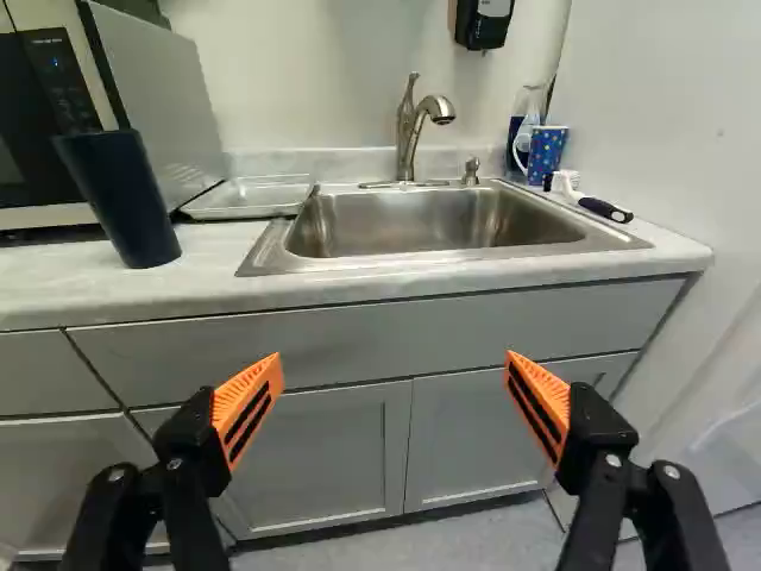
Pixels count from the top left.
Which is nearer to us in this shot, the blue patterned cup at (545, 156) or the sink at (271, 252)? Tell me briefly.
Closer: the sink
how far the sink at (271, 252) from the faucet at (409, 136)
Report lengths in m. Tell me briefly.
Roughly 0.491 m.
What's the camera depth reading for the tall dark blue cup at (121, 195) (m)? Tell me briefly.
Close to 0.343 m.
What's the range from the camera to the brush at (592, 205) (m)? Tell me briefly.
It's 0.592 m away.
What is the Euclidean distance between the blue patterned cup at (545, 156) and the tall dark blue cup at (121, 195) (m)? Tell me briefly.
About 0.887 m apart.
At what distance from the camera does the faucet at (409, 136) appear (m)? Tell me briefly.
Around 0.710 m.
